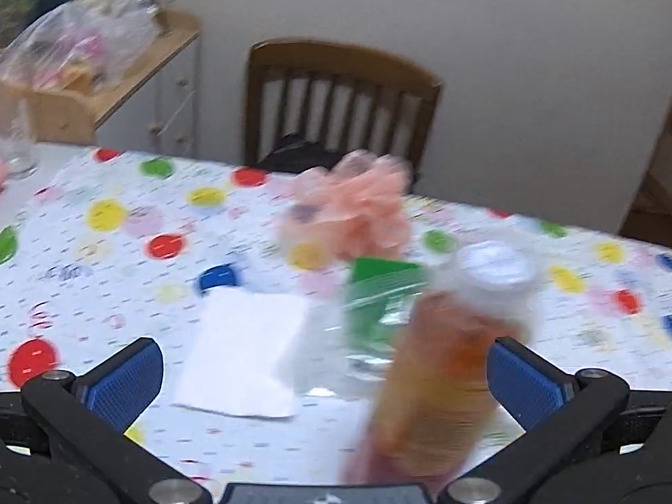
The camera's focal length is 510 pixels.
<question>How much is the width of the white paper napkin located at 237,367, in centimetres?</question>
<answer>7.8</answer>
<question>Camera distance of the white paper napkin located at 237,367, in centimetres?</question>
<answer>36.1</answer>
